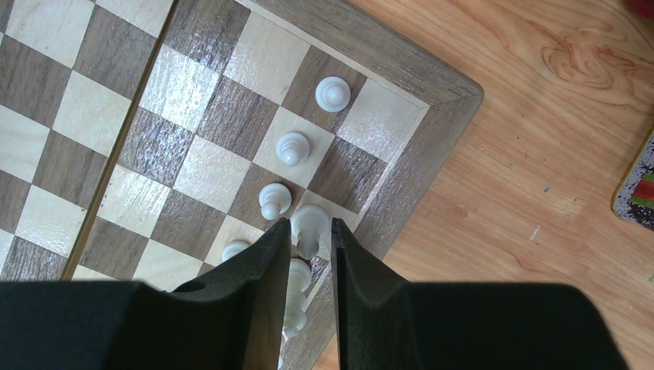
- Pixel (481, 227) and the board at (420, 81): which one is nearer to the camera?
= board at (420, 81)
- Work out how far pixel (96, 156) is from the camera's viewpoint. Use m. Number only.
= 0.157
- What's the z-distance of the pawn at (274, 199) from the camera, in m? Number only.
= 0.160
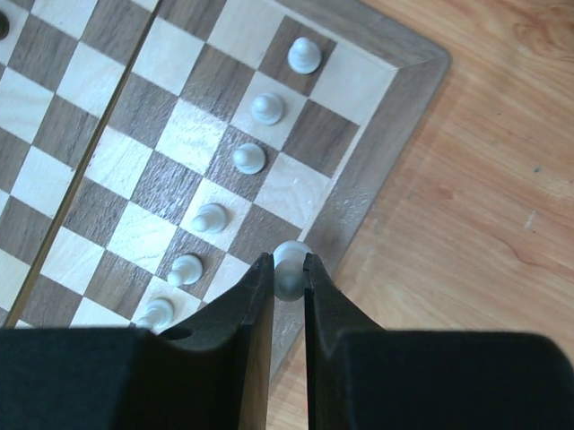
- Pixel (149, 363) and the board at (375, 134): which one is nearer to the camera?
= pixel (149, 363)
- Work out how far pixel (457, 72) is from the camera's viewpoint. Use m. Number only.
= 0.208
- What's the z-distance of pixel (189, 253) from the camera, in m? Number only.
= 0.210
